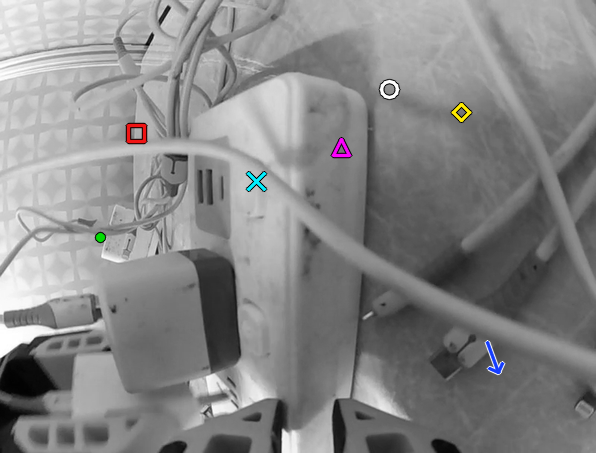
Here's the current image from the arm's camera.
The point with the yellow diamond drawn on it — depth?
Around 6.4 cm
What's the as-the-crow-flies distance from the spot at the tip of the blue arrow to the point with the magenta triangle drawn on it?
Around 7.0 cm
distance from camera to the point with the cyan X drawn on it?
Around 7.9 cm
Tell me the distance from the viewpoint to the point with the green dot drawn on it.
Around 48.8 cm
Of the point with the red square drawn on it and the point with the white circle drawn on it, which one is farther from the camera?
The point with the red square drawn on it
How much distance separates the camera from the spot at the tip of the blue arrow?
Around 6.3 cm
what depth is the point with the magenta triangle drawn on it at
Around 7.6 cm
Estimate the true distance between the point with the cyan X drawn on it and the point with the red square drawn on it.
Around 47.1 cm
